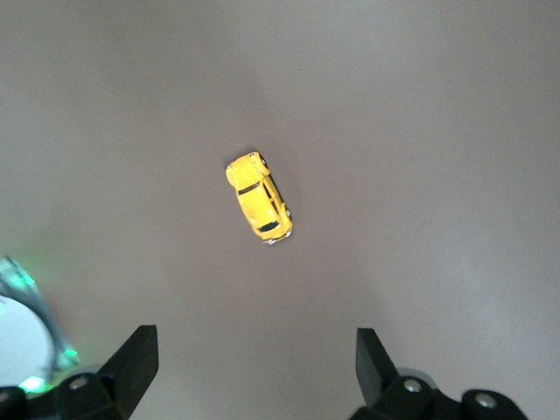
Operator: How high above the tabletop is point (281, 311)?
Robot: 0.0 cm
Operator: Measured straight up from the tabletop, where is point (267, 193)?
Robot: 2.5 cm
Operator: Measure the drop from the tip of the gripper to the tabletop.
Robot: 25.8 cm
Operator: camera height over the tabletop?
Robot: 40.0 cm
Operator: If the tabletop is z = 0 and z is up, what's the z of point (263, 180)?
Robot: 2.2 cm
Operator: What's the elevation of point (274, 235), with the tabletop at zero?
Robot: 2.0 cm
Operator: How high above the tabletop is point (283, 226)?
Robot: 2.0 cm
